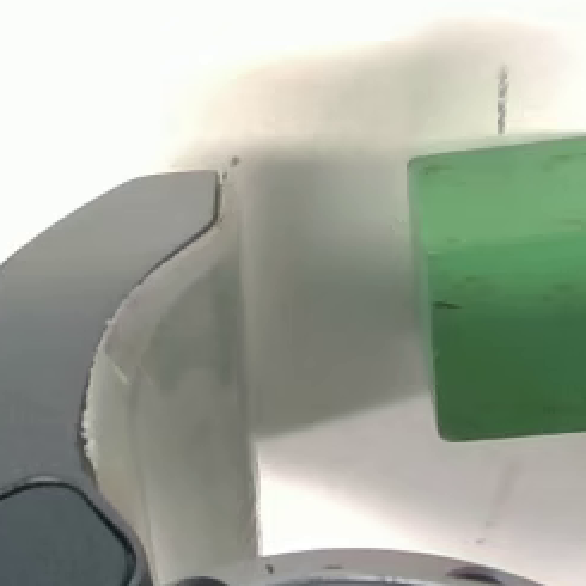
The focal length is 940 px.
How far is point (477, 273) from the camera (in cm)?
14.8
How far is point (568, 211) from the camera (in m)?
0.15
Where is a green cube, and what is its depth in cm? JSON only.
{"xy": [546, 283], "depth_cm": 14.8}
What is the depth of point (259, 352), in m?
0.21
